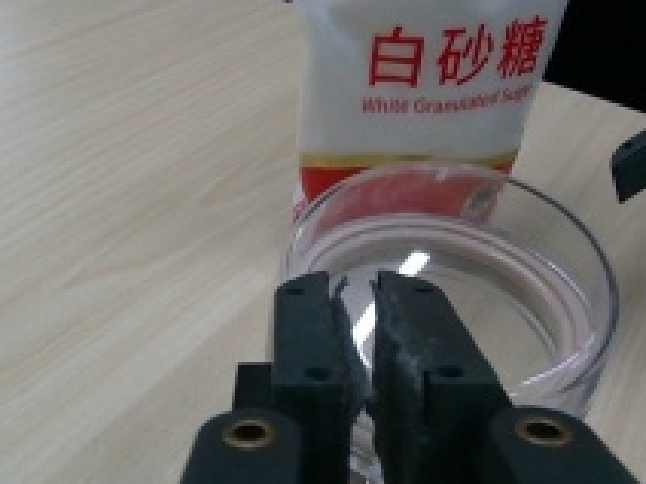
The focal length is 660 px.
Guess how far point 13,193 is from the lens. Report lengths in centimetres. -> 33.9
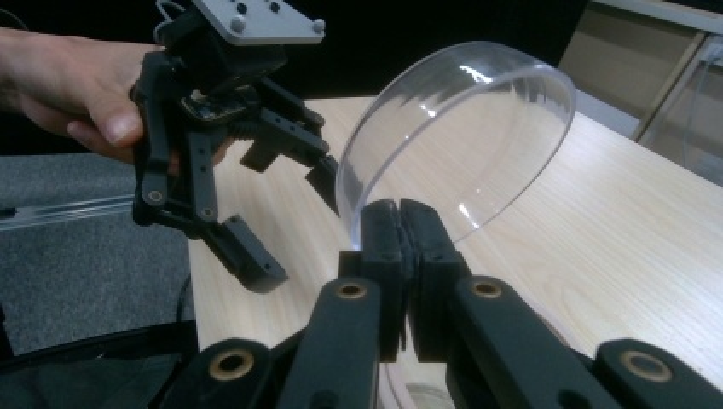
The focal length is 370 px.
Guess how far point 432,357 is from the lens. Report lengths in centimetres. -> 7.6
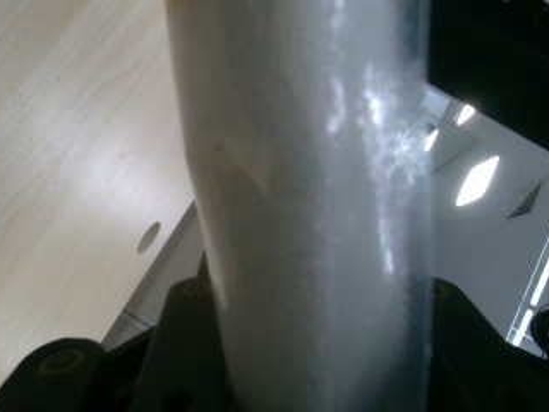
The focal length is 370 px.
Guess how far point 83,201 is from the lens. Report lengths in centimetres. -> 30.7
